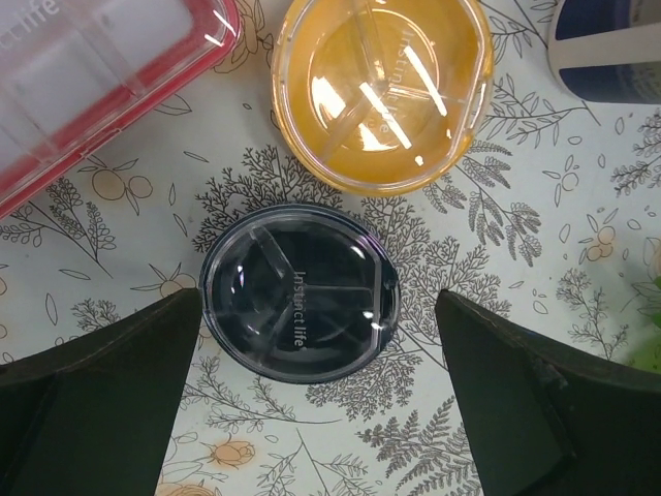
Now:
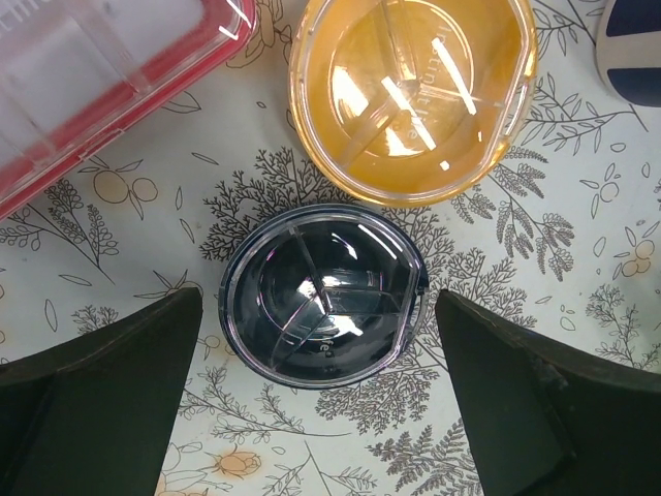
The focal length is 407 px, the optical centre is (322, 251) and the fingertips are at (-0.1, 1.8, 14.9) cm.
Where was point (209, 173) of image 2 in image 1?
[200, 170]
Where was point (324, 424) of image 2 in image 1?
[315, 411]
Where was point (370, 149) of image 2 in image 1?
[346, 144]
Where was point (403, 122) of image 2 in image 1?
[376, 119]
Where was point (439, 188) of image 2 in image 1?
[412, 178]
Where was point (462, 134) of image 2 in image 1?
[431, 129]
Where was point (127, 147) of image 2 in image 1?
[123, 147]
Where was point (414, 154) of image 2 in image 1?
[389, 149]
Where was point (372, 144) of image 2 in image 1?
[348, 139]
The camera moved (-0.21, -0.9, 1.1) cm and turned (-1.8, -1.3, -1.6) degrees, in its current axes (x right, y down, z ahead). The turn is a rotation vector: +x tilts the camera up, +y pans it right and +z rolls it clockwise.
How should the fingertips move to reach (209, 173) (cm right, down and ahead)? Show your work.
In image 1: (200, 170)
Lens distortion: small
Corrected for the turn = (200, 170) rotated by (1.8, 1.3, 1.6) degrees = (212, 154)
Disparity in y = 154 - 173 = -19 px
Pixels from centre = 154 - 251 = -97 px
Depth = (focal length * move down - pixels from centre * move ahead) / disparity = (407 * (-0.9) - (-97) * 1.1) / (-19) = (-366.3 - (-106.7)) / (-19) = -259.6 / (-19) = 13.7 cm
Right of the camera = (x - centre x) * depth / focal length = (209 - 322) * 13.7 / 407 = -3.8 cm
Down from the camera = (y - centre y) * depth / focal length = (173 - 251) * 13.7 / 407 = -2.6 cm
From the fingertips = (right, down, depth) - fingertips = (-3.8, -2.6, 13.7) - (-0.1, 1.8, 14.9) = (-3.7, -4.4, -1.2) cm
Would the fingertips close on that exact spot? no
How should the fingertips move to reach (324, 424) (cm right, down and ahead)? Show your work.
In image 1: (315, 411)
Lens distortion: small
Corrected for the turn = (315, 411) rotated by (1.8, 1.3, 1.6) degrees = (320, 396)
Disparity in y = 396 - 424 = -28 px
Pixels from centre = 396 - 251 = 145 px
Depth = (focal length * move down - pixels from centre * move ahead) / disparity = (407 * (-0.9) - 145 * 1.1) / (-28) = (-366.3 - 159.5) / (-28) = -525.8 / (-28) = 18.8 cm
Right of the camera = (x - centre x) * depth / focal length = (324 - 322) * 18.8 / 407 = 0.1 cm
Down from the camera = (y - centre y) * depth / focal length = (424 - 251) * 18.8 / 407 = 8.0 cm
From the fingertips = (right, down, depth) - fingertips = (0.1, 8.0, 18.8) - (-0.1, 1.8, 14.9) = (0.2, 6.2, 3.9) cm
Would the fingertips close on that exact spot? no
